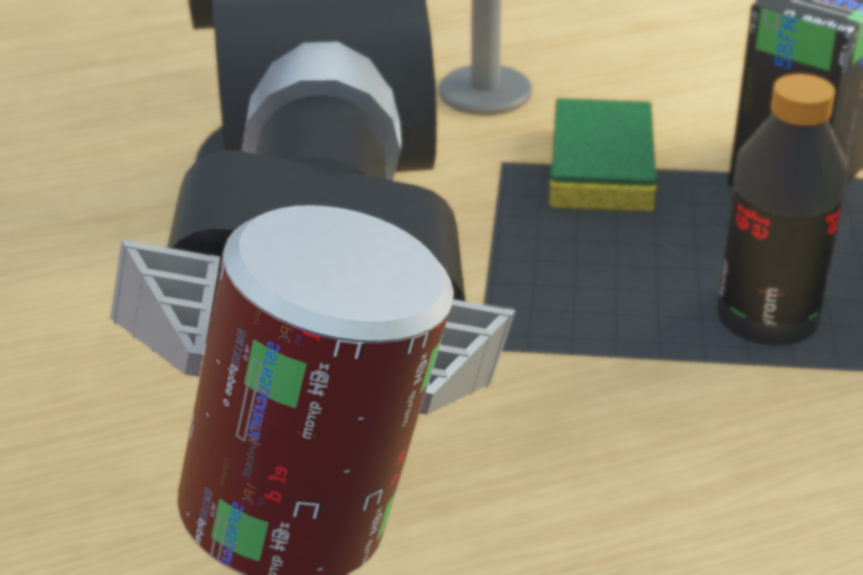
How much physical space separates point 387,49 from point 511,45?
18.33 inches

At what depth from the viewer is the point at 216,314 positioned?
0.455 m

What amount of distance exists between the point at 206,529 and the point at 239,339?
77 millimetres

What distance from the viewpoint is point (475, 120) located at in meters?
1.014

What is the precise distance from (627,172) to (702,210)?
0.056 metres

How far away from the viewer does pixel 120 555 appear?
2.254 feet

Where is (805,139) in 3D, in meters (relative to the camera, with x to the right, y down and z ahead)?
(0.193, -0.076, 0.743)

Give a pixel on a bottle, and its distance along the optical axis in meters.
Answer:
[784,218], 0.758 meters

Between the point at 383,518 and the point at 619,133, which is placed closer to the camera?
the point at 383,518

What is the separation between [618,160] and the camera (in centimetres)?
92.0

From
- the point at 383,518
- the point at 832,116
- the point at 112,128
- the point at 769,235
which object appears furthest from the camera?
the point at 112,128

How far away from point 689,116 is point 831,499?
0.379 metres

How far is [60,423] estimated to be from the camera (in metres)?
0.763

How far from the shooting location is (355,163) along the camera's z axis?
1.891 ft

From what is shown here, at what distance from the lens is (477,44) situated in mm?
1011

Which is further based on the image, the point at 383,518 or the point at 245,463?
the point at 383,518

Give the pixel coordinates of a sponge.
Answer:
(603, 154)

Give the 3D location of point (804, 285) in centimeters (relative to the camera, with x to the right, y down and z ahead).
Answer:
(20.2, -0.1, 78.4)

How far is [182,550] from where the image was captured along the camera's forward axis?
2.262ft
